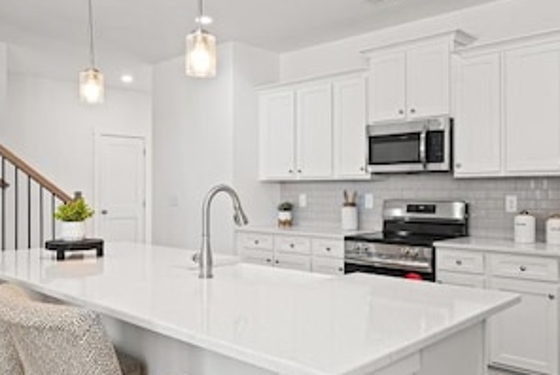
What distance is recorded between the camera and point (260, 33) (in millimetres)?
4984

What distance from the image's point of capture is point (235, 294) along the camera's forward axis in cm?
191

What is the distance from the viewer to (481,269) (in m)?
3.52

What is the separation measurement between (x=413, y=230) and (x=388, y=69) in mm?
1326

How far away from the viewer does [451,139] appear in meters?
4.02

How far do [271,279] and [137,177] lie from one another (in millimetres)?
6164

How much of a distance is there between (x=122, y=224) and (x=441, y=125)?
5.20 metres

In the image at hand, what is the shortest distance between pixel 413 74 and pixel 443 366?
2.97 meters

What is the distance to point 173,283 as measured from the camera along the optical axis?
2.14 m

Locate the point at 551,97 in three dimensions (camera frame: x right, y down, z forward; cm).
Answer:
(177, -58, 349)

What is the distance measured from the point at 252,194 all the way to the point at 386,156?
157 cm

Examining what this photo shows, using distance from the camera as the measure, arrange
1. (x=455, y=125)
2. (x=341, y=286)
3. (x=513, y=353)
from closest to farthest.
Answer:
(x=341, y=286)
(x=513, y=353)
(x=455, y=125)

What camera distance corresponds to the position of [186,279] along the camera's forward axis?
7.33 feet

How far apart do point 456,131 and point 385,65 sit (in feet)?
2.78

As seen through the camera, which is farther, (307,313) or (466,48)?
(466,48)

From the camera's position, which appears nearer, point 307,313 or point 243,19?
point 307,313

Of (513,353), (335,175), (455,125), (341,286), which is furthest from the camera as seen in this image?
(335,175)

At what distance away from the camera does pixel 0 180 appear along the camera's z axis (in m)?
5.51

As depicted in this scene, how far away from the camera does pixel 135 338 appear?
7.39 feet

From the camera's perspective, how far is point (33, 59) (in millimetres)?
6136

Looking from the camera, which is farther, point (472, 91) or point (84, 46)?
point (84, 46)

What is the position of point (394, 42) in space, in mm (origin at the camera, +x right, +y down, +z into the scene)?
(984, -1229, 4633)

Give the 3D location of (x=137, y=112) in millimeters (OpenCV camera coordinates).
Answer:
(-2062, -1081, 8038)
